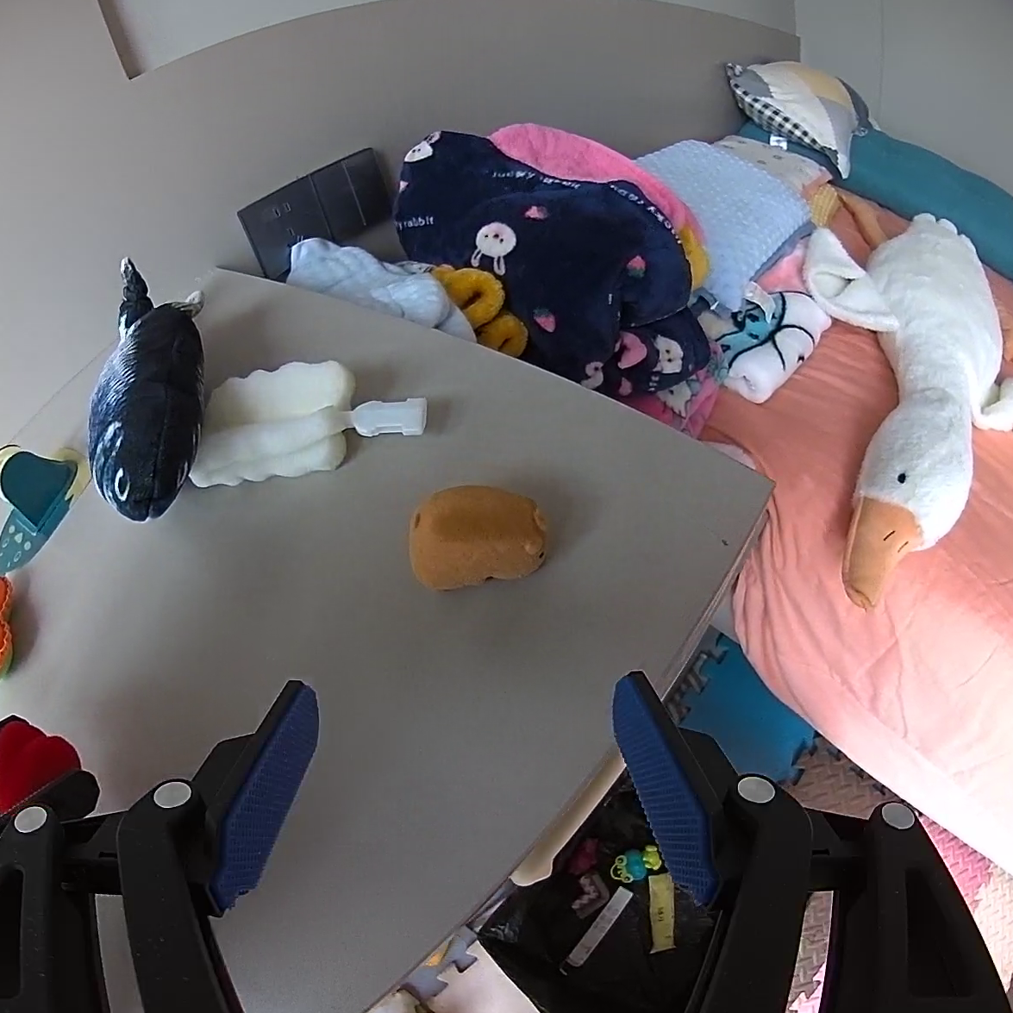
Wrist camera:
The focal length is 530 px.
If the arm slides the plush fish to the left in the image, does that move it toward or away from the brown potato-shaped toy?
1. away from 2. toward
1
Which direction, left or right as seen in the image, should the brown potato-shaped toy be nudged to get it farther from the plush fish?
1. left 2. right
2
